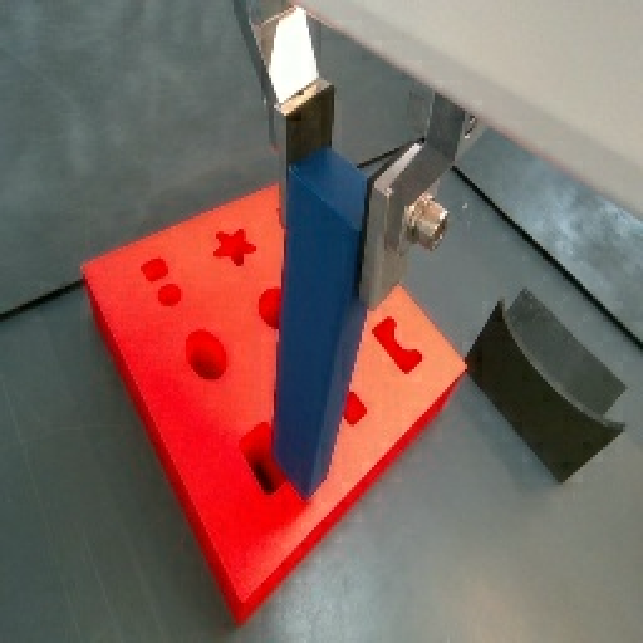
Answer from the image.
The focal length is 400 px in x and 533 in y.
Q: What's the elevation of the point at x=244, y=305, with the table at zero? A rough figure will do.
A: 50 mm
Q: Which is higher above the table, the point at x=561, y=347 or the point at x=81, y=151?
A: the point at x=81, y=151
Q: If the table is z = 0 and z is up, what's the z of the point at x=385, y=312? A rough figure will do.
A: 48 mm
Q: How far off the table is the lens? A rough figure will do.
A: 289 mm
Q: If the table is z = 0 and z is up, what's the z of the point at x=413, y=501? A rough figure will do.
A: 0 mm
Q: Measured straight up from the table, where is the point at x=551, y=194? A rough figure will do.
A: 45 mm
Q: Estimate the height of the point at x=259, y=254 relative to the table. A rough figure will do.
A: 51 mm
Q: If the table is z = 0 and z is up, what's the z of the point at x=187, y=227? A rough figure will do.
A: 52 mm
